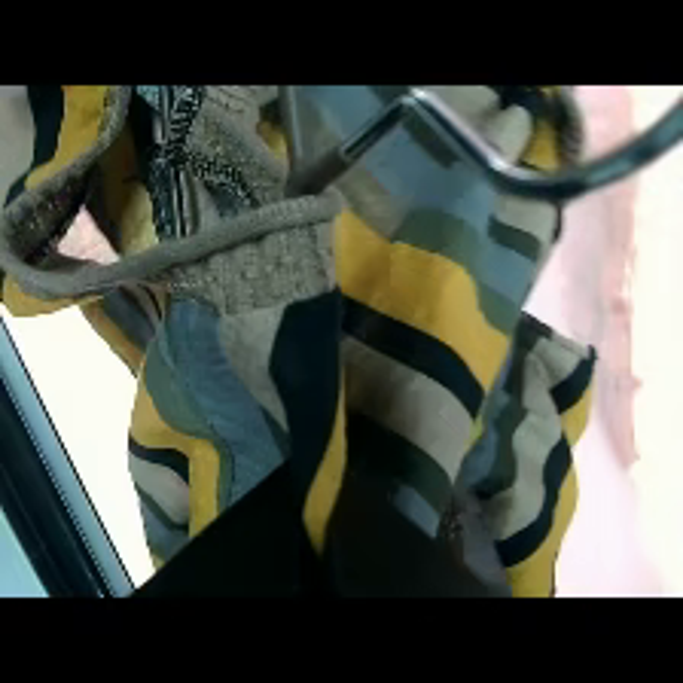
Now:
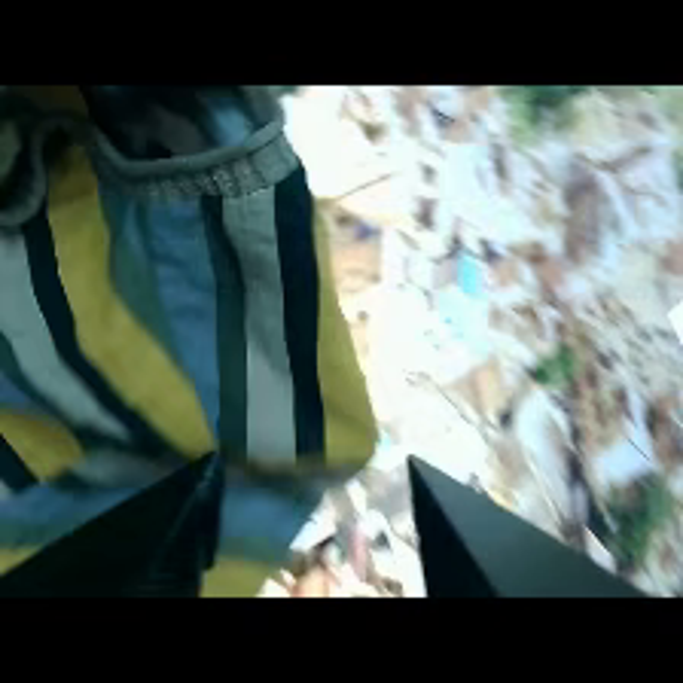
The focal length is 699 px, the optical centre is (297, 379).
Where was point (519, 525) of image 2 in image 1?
on the gripper
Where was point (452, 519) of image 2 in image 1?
on the gripper
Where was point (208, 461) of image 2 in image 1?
on the gripper
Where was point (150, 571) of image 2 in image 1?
on the gripper
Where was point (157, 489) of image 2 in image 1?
on the gripper
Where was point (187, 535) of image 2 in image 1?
on the gripper
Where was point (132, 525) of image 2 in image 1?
on the gripper
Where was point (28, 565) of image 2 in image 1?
on the gripper
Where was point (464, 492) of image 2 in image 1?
on the gripper
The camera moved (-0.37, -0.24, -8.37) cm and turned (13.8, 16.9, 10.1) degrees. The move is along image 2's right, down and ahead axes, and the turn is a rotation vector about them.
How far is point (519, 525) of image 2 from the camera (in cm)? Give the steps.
Match in image 1: it moves with the camera, so can't triangulate
Depth by eye ~ 12.2 cm
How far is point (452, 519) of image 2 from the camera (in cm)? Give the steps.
Match in image 1: it moves with the camera, so can't triangulate
Depth by eye ~ 12.9 cm
